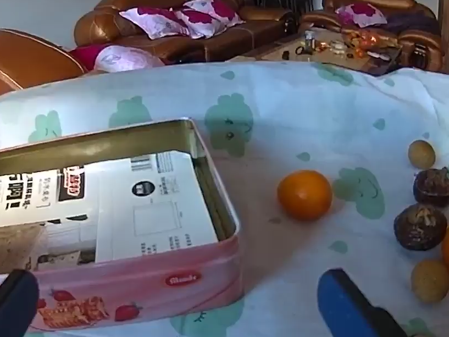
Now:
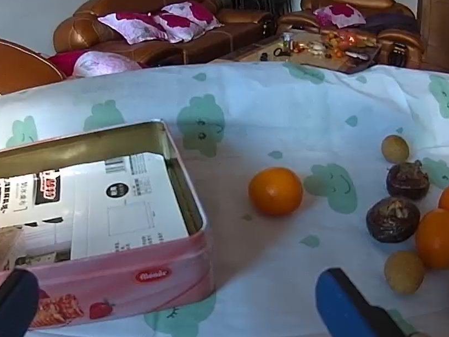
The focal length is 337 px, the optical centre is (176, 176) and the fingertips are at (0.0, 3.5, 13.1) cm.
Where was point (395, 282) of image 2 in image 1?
[421, 291]
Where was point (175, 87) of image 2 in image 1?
[202, 85]
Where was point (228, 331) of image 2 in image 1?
out of view
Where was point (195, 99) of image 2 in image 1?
[224, 97]
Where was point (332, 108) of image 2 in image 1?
[359, 110]
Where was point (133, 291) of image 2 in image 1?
[161, 295]
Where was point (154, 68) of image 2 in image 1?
[179, 65]
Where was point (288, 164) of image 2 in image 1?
[317, 167]
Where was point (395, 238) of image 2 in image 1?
[422, 246]
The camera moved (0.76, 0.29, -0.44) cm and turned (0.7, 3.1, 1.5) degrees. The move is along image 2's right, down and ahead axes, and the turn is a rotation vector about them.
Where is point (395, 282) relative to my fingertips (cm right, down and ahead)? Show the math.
Match in image 1: (421, 291)
Lens distortion: too large to triangulate
Depth ≈ 15.7 cm
Right of the camera ≈ 12.7 cm
Down from the camera ≈ 6.2 cm
From the fingertips = (right, down, depth) - fingertips = (12.7, 6.2, 15.7) - (0.0, 3.5, 13.1) = (12.7, 2.7, 2.6) cm
Is that point where the fingertips would close? no
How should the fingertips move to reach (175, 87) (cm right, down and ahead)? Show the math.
Match in image 1: (202, 85)
Lens distortion: small
With the camera's turn undone = (202, 85) rotated by (-0.7, -3.1, -1.5) degrees = (181, 89)
Disparity in x = 181 - 175 = 6 px, too small to triangulate
Depth ≈ 32.4 cm
Right of the camera = (x - centre x) · depth / focal length = (175 - 176) · 32.4 / 337 = -0.1 cm
Down from the camera = (y - centre y) · depth / focal length = (87 - 176) · 32.4 / 337 = -8.6 cm
From the fingertips = (right, down, depth) - fingertips = (-0.1, -8.6, 32.4) - (0.0, 3.5, 13.1) = (-0.1, -12.1, 19.3) cm
Is that point where the fingertips would close? no
